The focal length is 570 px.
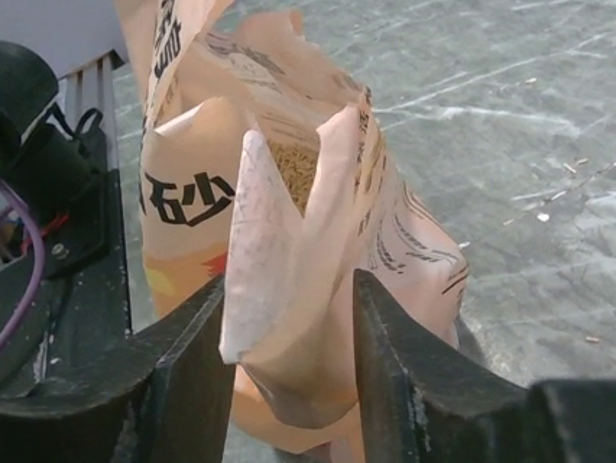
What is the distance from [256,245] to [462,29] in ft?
1.35

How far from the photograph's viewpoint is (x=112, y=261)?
0.43 meters

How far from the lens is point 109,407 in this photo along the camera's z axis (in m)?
0.06

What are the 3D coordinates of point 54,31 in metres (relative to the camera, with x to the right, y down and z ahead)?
(-0.316, -0.249, 0.699)

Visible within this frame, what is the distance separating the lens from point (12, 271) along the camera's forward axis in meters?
0.47

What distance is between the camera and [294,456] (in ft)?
0.91

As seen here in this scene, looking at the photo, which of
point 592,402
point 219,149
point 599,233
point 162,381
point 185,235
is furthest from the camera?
point 599,233

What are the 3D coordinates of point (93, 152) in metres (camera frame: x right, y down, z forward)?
(-0.209, -0.077, 0.554)

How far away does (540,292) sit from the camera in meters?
0.28

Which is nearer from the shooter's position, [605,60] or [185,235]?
[185,235]

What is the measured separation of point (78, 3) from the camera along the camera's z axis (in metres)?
0.69

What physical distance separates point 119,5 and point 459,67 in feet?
0.87

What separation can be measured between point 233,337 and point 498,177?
0.27 m

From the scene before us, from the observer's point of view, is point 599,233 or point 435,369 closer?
point 435,369

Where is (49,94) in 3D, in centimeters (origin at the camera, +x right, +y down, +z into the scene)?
(-20.2, -10.7, 44.3)

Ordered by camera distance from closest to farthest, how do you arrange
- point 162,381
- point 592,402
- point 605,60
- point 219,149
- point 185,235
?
point 592,402 → point 162,381 → point 219,149 → point 185,235 → point 605,60

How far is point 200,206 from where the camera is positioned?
0.18 m

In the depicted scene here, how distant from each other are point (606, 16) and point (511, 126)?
0.13m

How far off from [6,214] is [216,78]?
46.1 centimetres

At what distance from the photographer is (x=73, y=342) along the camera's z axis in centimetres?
39.0

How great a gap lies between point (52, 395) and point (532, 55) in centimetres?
41.7

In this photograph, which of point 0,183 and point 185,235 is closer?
point 185,235

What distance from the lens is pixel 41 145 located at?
456 mm
